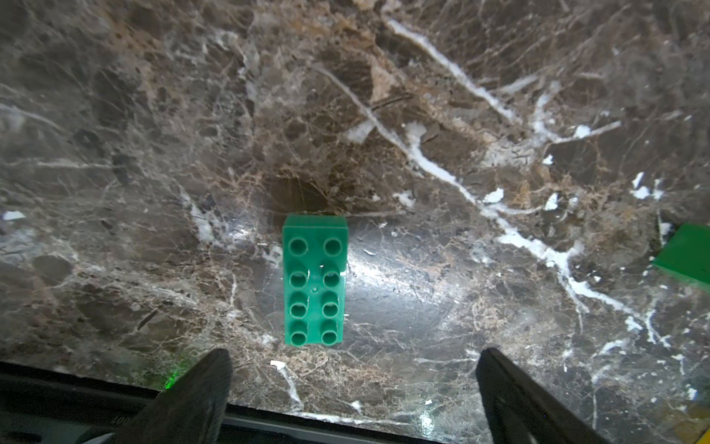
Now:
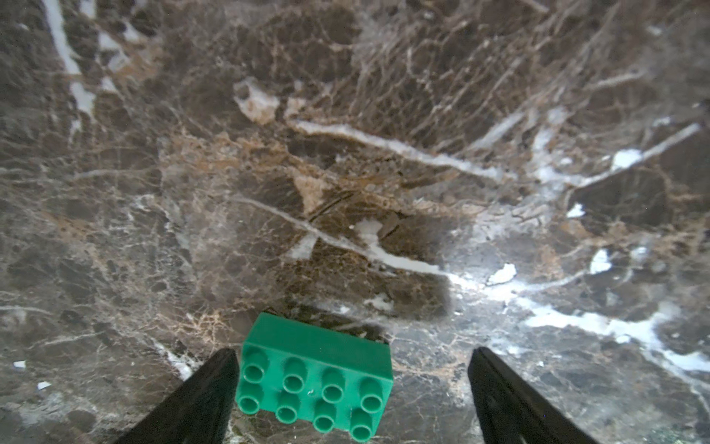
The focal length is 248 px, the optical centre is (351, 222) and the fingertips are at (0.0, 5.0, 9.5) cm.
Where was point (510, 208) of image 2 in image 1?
[512, 145]
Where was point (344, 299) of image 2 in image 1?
[378, 188]
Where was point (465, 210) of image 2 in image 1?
[484, 137]
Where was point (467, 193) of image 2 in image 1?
[489, 124]
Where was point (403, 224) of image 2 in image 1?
[441, 135]
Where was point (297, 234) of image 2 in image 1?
[359, 117]
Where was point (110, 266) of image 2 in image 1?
[160, 94]
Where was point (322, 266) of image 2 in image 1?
[370, 153]
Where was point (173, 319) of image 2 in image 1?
[212, 170]
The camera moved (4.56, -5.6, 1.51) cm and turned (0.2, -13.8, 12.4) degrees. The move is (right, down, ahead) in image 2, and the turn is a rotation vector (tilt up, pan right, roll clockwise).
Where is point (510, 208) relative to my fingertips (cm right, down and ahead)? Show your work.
In image 1: (512, 145)
Lens distortion: small
Corrected for the turn = (512, 145) rotated by (-0.2, 13.8, -12.4) degrees = (587, 83)
Shift in y = 83 − 208 = -125 px
Pixels from centre = 83 − 222 = -139 px
Depth = (focal length × move down − pixels from centre × move ahead) / shift = (248 × (-5.6) − (-139) × 1.51) / (-125) = (-1388.8 − (-209.89)) / (-125) = -1178.91 / (-125) = 9.4 cm
Right of the camera = (x − centre x) × depth / focal length = (510 − 351) × 9.4 / 248 = 6.0 cm
Down from the camera = (y − centre y) × depth / focal length = (208 − 222) × 9.4 / 248 = -0.5 cm
From the fingertips = (right, down, depth) − fingertips = (6.0, -0.5, 9.4) − (0.0, 5.0, 9.5) = (6.0, -5.5, -0.1) cm
Between the fingers? no
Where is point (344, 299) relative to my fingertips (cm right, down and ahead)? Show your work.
In image 1: (378, 188)
Lens distortion: small
Corrected for the turn = (378, 188) rotated by (-0.2, 13.8, -12.4) degrees = (432, 175)
Shift in y = 175 − 299 = -124 px
Pixels from centre = 175 − 222 = -47 px
Depth = (focal length × move down − pixels from centre × move ahead) / shift = (248 × (-5.6) − (-47) × 1.51) / (-124) = (-1388.8 − (-70.97)) / (-124) = -1317.83 / (-124) = 10.6 cm
Right of the camera ≈ -0.3 cm
Down from the camera ≈ 3.1 cm
From the fingertips = (right, down, depth) − fingertips = (-0.3, 3.1, 10.6) − (0.0, 5.0, 9.5) = (-0.3, -1.9, 1.1) cm
Between the fingers? no
